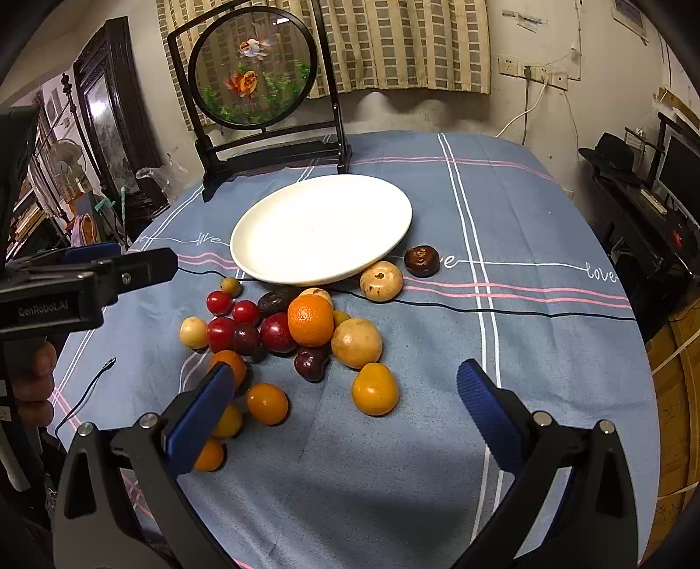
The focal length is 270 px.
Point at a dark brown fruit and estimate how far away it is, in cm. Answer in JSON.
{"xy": [273, 303], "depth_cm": 27.1}
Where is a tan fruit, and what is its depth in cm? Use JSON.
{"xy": [355, 342], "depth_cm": 22.4}
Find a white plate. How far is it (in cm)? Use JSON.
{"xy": [319, 230], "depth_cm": 38.4}
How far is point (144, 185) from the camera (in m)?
1.214
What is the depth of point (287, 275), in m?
0.327
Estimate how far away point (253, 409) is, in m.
0.200
